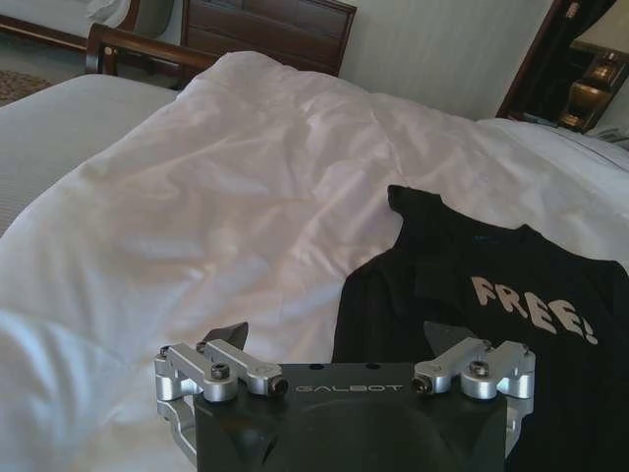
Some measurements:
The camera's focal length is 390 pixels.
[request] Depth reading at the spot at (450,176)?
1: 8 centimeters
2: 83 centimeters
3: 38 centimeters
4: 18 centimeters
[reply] 2: 83 centimeters
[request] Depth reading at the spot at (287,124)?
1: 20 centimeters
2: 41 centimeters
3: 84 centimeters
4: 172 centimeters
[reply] 3: 84 centimeters
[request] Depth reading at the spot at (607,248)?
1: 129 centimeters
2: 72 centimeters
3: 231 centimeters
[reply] 2: 72 centimeters
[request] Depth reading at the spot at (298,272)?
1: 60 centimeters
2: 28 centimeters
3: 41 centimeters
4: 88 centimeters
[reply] 3: 41 centimeters
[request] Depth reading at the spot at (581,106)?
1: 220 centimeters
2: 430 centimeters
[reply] 1: 220 centimeters
